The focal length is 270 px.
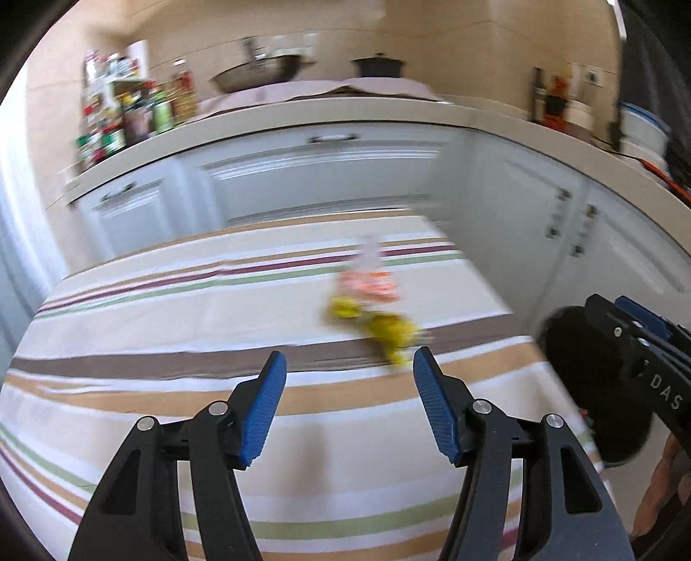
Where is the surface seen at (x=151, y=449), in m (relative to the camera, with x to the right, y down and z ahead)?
(-0.057, 0.047, 0.050)

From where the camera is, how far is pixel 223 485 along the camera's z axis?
4.5 centimetres

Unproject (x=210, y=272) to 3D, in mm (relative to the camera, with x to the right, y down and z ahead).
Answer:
(-169, -20, 291)

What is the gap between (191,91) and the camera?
595 millimetres

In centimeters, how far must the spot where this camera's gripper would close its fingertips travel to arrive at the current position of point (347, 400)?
5.9

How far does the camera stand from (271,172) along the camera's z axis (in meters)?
0.592

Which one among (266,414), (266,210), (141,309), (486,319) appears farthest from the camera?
(266,210)

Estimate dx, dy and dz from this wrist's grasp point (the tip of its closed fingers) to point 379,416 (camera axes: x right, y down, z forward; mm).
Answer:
(21, 50, 32)

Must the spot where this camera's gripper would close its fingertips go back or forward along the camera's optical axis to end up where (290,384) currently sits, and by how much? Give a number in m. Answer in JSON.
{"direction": "forward", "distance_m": 0.051}

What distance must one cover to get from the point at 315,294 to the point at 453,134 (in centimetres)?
65.2

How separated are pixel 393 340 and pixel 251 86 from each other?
0.815 metres

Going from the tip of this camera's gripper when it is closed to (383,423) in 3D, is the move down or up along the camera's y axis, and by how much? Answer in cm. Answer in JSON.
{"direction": "down", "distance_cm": 5.4}

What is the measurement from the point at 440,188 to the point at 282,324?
27.05 inches

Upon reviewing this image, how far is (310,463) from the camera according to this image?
5.40 inches

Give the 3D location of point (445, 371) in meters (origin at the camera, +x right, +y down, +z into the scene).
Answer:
(0.073, 0.062, 0.185)

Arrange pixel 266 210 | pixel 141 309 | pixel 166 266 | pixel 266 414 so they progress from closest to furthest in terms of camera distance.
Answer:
pixel 266 414 < pixel 141 309 < pixel 166 266 < pixel 266 210

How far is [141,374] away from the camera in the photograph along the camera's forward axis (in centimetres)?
17.8

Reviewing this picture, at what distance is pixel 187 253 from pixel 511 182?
71.4 cm

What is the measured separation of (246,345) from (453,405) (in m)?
0.179

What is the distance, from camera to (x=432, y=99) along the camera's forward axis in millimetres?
559

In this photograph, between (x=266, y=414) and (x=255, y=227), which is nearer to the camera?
(x=266, y=414)

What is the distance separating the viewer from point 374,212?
39.9 cm

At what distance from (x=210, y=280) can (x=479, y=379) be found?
0.291m

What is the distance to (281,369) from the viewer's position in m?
0.113

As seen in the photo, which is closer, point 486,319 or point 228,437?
point 228,437

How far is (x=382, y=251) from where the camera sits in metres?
0.311

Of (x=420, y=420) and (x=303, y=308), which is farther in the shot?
(x=303, y=308)
